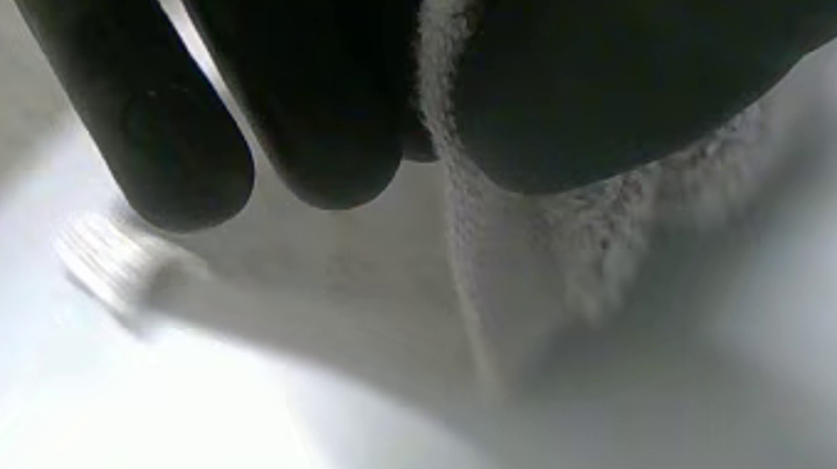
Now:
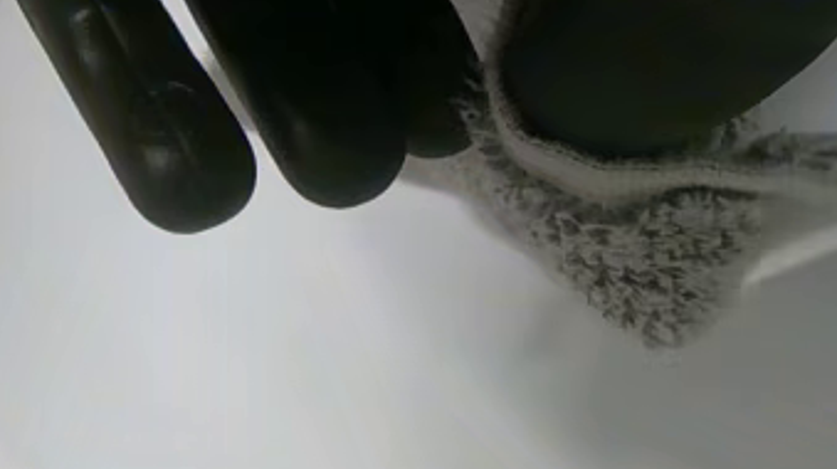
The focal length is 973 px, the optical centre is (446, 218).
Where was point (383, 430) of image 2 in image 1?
out of view
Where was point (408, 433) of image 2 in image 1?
out of view
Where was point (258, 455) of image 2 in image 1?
out of view
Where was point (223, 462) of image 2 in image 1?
out of view
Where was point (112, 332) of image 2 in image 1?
out of view
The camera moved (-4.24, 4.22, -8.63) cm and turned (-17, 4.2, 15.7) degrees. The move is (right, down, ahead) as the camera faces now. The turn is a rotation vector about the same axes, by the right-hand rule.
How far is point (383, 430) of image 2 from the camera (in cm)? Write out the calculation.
In image 1: out of view, so can't triangulate
Estimated depth ≈ 33.2 cm
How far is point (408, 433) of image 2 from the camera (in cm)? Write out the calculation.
In image 1: out of view, so can't triangulate
Estimated depth ≈ 32.4 cm
